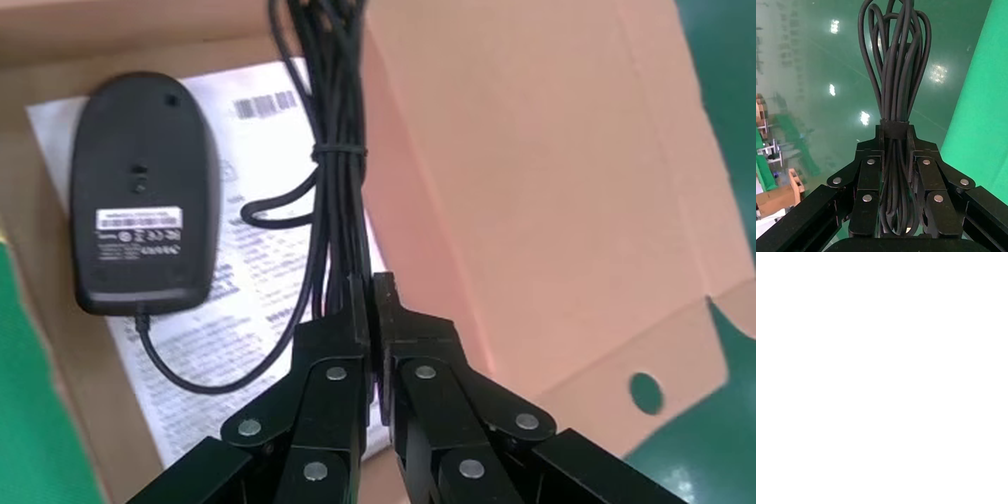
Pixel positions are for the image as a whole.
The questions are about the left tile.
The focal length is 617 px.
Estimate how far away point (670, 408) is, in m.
0.339
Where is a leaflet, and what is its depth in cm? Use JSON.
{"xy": [271, 98], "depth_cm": 32.6}
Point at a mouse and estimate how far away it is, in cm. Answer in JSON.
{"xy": [143, 196], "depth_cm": 26.1}
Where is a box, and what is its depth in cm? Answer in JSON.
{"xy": [10, 12], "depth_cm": 22.5}
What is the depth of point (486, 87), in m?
0.325
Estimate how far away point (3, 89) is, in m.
0.259
